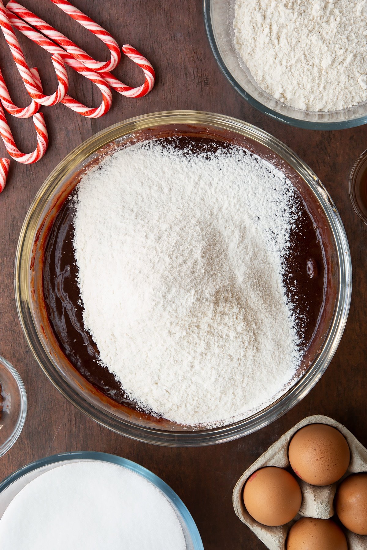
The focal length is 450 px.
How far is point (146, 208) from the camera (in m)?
0.304
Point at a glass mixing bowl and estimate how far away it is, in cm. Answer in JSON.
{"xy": [59, 196], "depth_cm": 32.9}
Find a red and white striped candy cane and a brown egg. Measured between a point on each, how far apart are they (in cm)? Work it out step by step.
Red and white striped candy cane: pixel (67, 60), depth: about 33.4 cm
Brown egg: pixel (319, 454), depth: about 30.7 cm
Difference in the image plane: about 33.5 cm
Depth difference = 33.4 - 30.7 = 2.7 cm
Distance = sqrt(difference in the image plane^2 + depth difference^2) = sqrt(33.5^2 + 2.7^2) = 33.6 cm
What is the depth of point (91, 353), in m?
0.332
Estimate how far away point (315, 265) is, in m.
0.330
